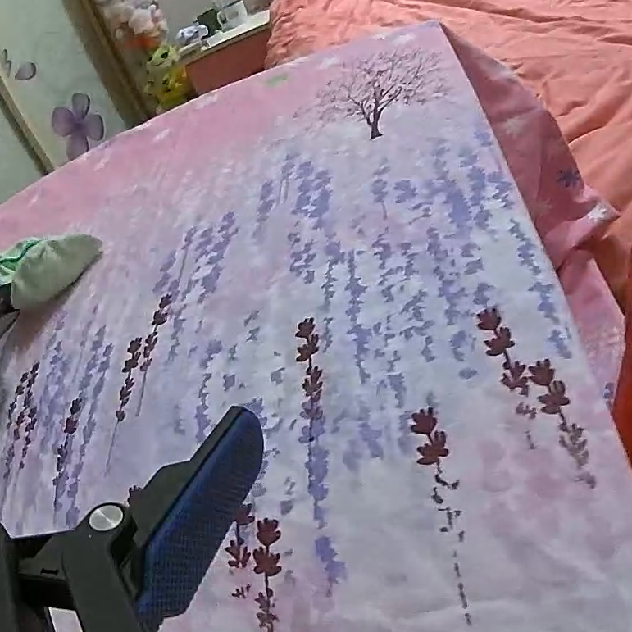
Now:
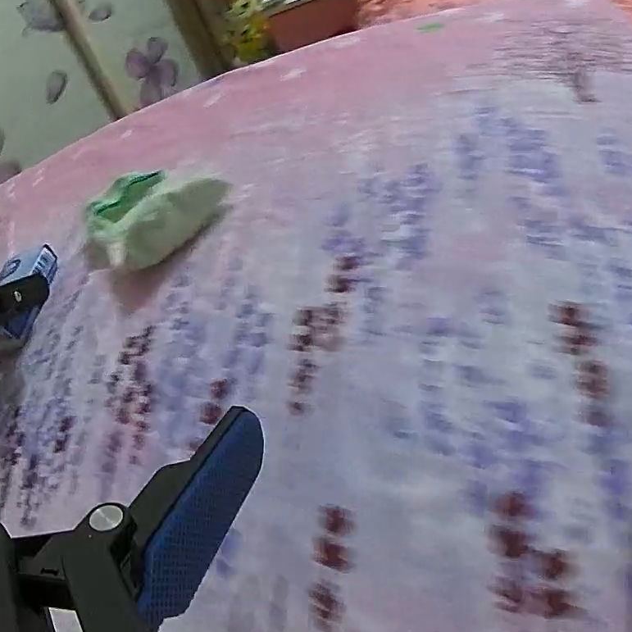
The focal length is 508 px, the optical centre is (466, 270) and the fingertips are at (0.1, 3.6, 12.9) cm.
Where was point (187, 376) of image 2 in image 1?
[56, 399]
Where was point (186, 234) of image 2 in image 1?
[64, 282]
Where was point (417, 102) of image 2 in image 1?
[244, 155]
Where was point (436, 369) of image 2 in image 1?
[208, 379]
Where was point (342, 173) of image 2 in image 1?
[175, 225]
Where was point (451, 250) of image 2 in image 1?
[234, 283]
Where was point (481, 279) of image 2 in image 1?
[250, 305]
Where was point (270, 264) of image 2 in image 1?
[115, 307]
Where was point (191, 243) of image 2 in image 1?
[67, 292]
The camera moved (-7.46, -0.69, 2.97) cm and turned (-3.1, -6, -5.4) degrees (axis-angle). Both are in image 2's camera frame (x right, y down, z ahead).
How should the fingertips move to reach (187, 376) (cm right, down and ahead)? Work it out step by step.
Match in image 1: (56, 399)
Lens distortion: too large to triangulate
Depth by eye ≈ 17.2 cm
Right of the camera ≈ -10.8 cm
Down from the camera ≈ 4.1 cm
From the fingertips = (right, down, depth) − fingertips = (-10.8, 4.1, 17.2) − (0.1, 3.6, 12.9) = (-10.9, 0.5, 4.3) cm
Between the fingers? no
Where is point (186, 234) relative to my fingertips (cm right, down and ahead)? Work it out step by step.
Match in image 1: (64, 282)
Lens distortion: too large to triangulate
Depth by eye ≈ 22.5 cm
Right of the camera ≈ -14.0 cm
Down from the camera ≈ -1.8 cm
From the fingertips = (right, down, depth) − fingertips = (-14.0, -1.8, 22.5) − (0.1, 3.6, 12.9) = (-14.1, -5.4, 9.6) cm
Between the fingers? no
